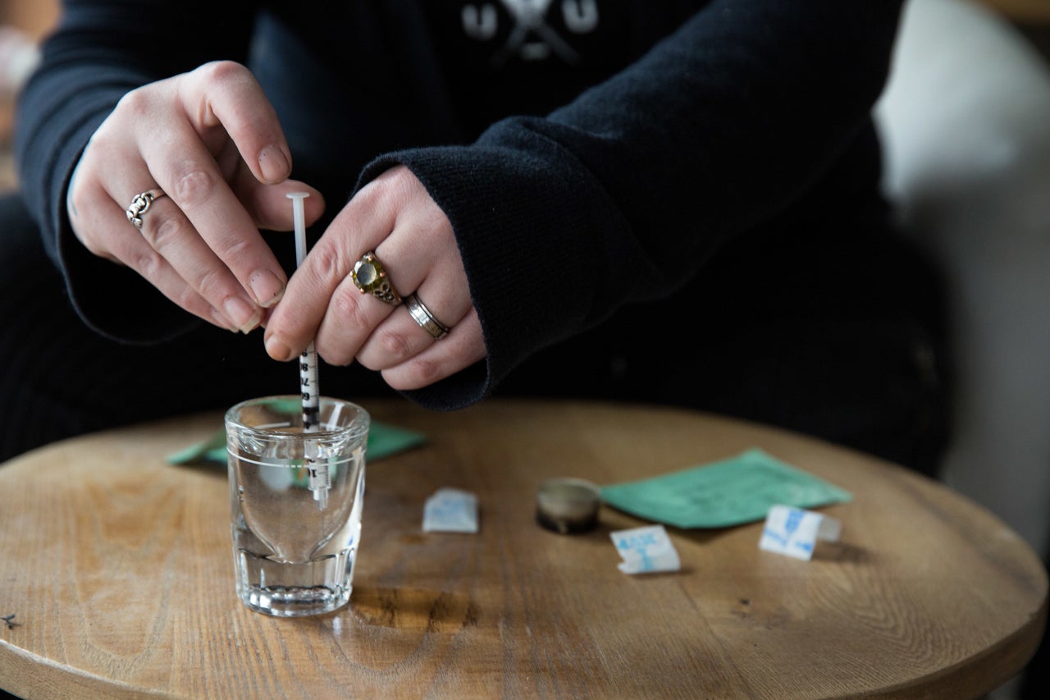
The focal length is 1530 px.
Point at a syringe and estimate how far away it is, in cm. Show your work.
Position in the image: (310, 372)
Edges: (297, 193), (319, 508)
Size in the image = √((319 − 297)² + (508 − 193)²) = 316 px
Real size ≈ 10.8 cm
Distance from the camera = focal length × real size / size in the image = 1530 × 10.8 / 316 = 52.3 cm
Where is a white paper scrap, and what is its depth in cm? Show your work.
Position in the image: (797, 531)
Edges: (762, 533), (841, 528)
Size in the image = √((841 − 762)² + (533 − 528)²) = 79 px
Real size ≈ 3.0 cm
Distance from the camera = focal length × real size / size in the image = 1530 × 3.0 / 79 = 58.1 cm
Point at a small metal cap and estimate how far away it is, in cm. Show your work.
Position in the image: (568, 505)
Edges: (536, 505), (600, 505)
Size in the image = 600 − 536 = 64 px
Real size ≈ 2.4 cm
Distance from the camera = focal length × real size / size in the image = 1530 × 2.4 / 64 = 57.4 cm
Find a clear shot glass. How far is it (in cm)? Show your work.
Position in the image: (295, 502)
Edges: (295, 395), (295, 616)
Size in the image = 616 − 395 = 221 px
Real size ≈ 7.3 cm
Distance from the camera = focal length × real size / size in the image = 1530 × 7.3 / 221 = 50.5 cm
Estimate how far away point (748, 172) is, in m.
0.63
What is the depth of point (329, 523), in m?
0.51
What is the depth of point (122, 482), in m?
0.61
